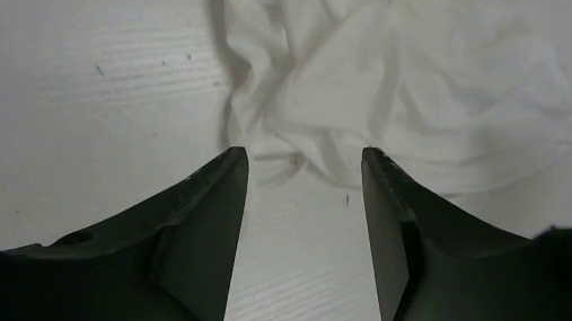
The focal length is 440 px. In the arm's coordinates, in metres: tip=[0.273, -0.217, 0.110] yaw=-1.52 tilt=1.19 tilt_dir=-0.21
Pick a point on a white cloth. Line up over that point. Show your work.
White cloth: at (371, 35)
Spot straight below the gripper: (208, 176)
Gap right in the picture ≈ 0.105 m
Gap up in the picture ≈ 0.098 m
Picture right, in the arm's axes = (cos(yaw), sin(yaw)) = (cos(-1.52), sin(-1.52)) = (0.051, -0.999)
Picture up, in the arm's axes = (-sin(yaw), cos(yaw)) = (0.999, 0.051)
Move = gap right × picture right + gap up × picture up = 0.105 × (0.051, -0.999) + 0.098 × (0.999, 0.051) = (0.103, -0.100) m
Goal = tip + move = (0.273, -0.217) + (0.103, -0.100) = (0.376, -0.317) m
Distance to move = √(0.103² + (-0.100)²) = 0.144 m
Lined up to begin with (within 0.02 m)? 0.144 ≥ 0.02, so no
